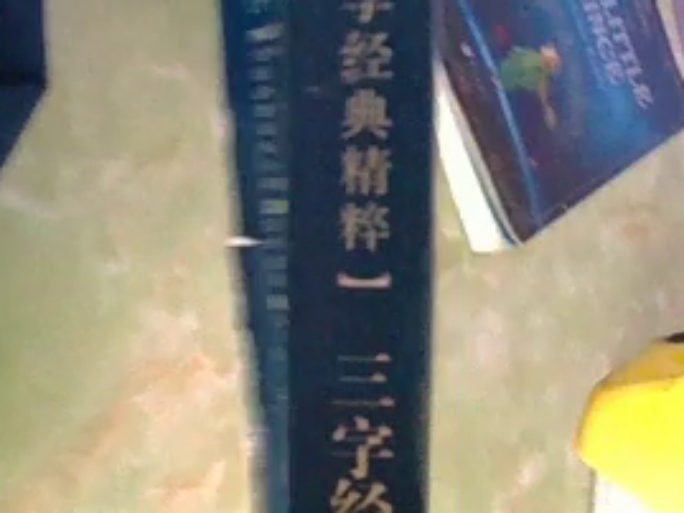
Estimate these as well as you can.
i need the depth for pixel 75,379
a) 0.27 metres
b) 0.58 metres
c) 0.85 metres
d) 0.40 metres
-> a
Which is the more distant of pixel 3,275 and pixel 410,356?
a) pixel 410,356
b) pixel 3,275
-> b
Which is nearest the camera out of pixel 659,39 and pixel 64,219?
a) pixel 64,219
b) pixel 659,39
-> a
